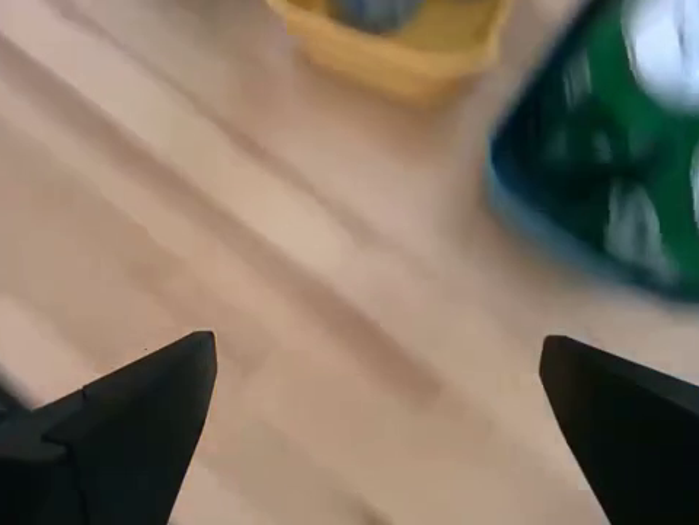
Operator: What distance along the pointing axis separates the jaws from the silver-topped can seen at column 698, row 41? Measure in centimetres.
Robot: 10.3
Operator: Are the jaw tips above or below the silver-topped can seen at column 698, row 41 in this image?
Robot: below
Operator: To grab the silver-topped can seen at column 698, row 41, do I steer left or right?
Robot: right
